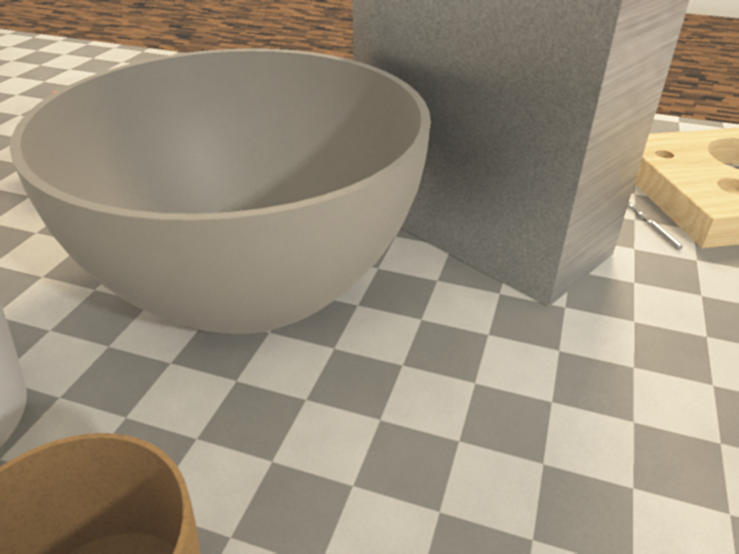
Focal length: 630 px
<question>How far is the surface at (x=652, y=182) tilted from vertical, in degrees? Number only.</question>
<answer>0</answer>
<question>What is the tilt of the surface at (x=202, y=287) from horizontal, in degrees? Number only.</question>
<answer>72</answer>
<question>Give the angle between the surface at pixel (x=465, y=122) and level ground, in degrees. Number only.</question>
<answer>90</answer>
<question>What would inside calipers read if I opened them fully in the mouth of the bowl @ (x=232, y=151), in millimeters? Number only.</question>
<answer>139</answer>
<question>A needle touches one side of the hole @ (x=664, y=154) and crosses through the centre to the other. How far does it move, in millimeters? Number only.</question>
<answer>10</answer>
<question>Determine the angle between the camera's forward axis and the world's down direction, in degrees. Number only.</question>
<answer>53</answer>
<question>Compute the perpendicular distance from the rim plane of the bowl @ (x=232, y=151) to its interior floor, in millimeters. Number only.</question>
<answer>75</answer>
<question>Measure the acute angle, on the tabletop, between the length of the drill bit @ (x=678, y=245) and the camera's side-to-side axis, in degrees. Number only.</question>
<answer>75</answer>
